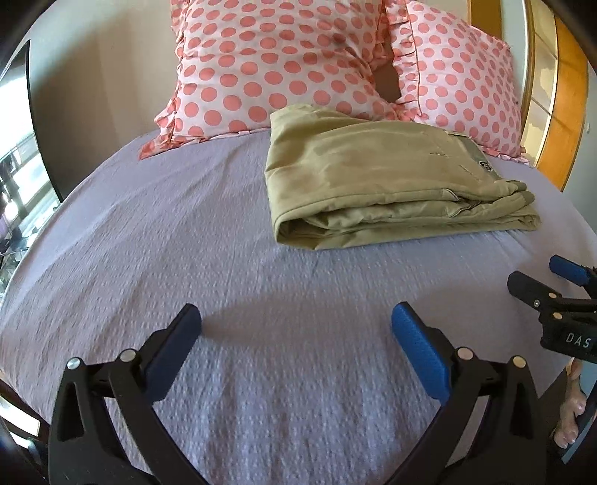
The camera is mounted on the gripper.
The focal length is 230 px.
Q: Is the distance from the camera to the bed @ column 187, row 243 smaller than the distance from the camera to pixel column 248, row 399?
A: No.
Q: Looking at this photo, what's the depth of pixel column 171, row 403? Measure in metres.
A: Approximately 0.078 m.
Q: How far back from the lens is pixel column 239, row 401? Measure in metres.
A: Approximately 0.084 m.
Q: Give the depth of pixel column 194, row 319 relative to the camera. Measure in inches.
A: Approximately 4.0 in.
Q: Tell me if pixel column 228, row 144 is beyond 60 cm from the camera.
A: No.
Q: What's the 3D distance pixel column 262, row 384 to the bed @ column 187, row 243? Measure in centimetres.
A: Approximately 11.4 cm.
